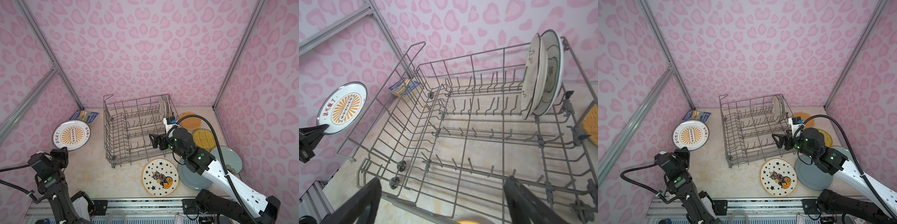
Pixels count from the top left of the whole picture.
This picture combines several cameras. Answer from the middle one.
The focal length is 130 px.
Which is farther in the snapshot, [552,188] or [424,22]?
[424,22]

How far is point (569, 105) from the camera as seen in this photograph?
0.328 metres

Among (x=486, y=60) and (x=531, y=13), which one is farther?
(x=486, y=60)

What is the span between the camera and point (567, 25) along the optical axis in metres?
0.389

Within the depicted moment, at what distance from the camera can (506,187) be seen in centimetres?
9.1

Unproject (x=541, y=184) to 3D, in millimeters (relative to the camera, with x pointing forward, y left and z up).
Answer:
(302, -214, -157)

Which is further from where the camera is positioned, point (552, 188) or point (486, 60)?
point (486, 60)

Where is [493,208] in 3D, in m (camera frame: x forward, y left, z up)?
(0.313, -0.111, -0.221)

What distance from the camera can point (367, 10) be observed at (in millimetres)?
587

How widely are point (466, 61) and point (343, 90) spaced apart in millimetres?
546

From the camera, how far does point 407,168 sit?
0.443 meters

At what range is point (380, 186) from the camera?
9.5 centimetres

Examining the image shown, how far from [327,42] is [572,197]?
3.052 feet

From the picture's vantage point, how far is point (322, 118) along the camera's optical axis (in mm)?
424

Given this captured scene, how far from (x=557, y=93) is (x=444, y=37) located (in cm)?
49.0

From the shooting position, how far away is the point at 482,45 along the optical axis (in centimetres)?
53.8

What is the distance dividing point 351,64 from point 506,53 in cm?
71.5
